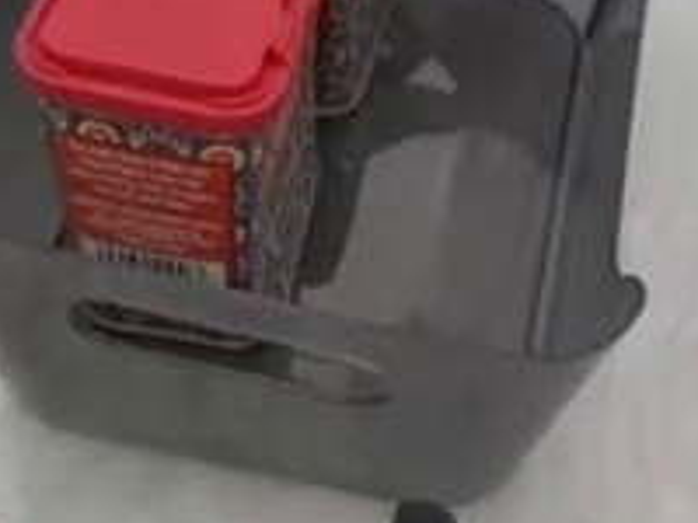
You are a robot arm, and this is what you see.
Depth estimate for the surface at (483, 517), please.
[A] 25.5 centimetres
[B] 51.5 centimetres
[A] 25.5 centimetres

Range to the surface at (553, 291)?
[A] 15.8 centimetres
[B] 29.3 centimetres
[B] 29.3 centimetres

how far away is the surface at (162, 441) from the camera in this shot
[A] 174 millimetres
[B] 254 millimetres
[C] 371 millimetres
[B] 254 millimetres

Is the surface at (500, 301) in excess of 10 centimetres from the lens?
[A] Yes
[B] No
[A] Yes

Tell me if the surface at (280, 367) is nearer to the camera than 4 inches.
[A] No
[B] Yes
[A] No

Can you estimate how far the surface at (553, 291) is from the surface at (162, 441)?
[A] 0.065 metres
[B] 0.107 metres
[B] 0.107 metres

